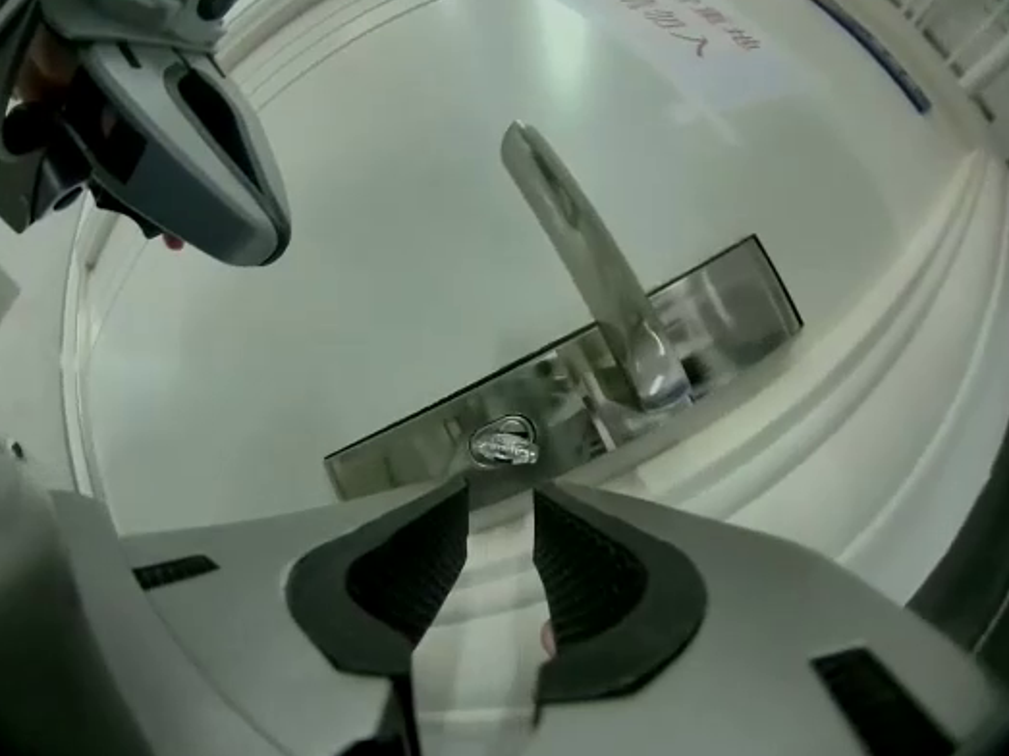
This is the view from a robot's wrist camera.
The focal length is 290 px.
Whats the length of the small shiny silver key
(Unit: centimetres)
3.9 cm.
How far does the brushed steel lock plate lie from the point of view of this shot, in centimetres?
16.5 cm.
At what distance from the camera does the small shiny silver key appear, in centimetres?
15.5 cm.
